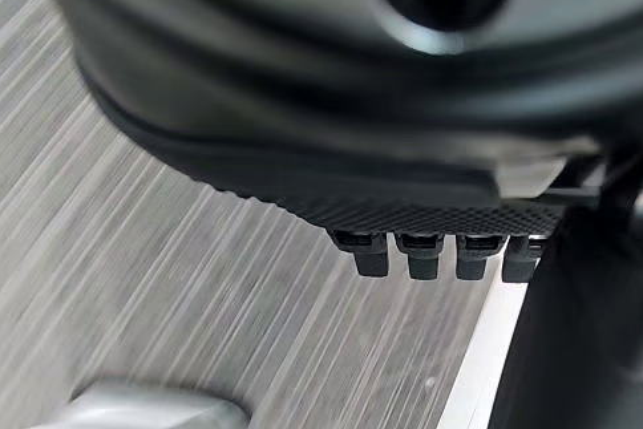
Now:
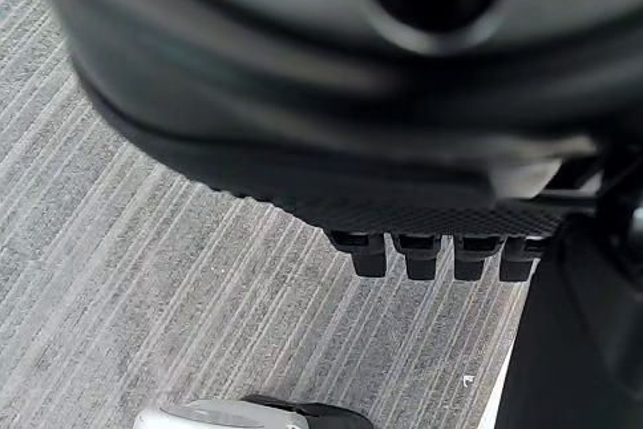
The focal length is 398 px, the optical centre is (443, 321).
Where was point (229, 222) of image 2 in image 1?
[189, 224]
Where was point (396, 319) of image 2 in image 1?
[366, 325]
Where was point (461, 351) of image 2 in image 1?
[424, 357]
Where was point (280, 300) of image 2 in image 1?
[251, 305]
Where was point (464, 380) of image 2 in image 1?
[426, 385]
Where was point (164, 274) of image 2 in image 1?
[116, 277]
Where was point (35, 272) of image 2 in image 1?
out of view
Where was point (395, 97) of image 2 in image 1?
on the gripper
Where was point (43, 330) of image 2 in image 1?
out of view
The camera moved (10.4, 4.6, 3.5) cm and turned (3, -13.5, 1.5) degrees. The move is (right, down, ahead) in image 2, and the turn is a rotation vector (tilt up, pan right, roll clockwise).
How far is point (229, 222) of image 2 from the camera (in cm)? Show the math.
In image 1: (189, 224)
Lens distortion: small
With the camera's turn undone = (189, 224) rotated by (-3, 13.5, -1.5) degrees = (306, 260)
Parallax in x = 306 - 229 = 77 px
Pixels from centre = 306 - 443 = -137 px
Depth = (focal length * move right - pixels from centre * move ahead) / parallax = (398 * 10.4 - (-137) * 3.5) / 77 = (4139.2 - (-479.5)) / 77 = 4618.7 / 77 = 60.0 cm
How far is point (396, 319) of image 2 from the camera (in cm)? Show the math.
In image 1: (366, 325)
Lens distortion: small
With the camera's turn undone = (366, 325) rotated by (-3, 13.5, -1.5) degrees = (461, 346)
Parallax in x = 461 - 396 = 65 px
Pixels from centre = 461 - 443 = 18 px
Depth = (focal length * move right - pixels from centre * move ahead) / parallax = (398 * 10.4 - 18 * 3.5) / 65 = (4139.2 - 63) / 65 = 4076.2 / 65 = 62.7 cm
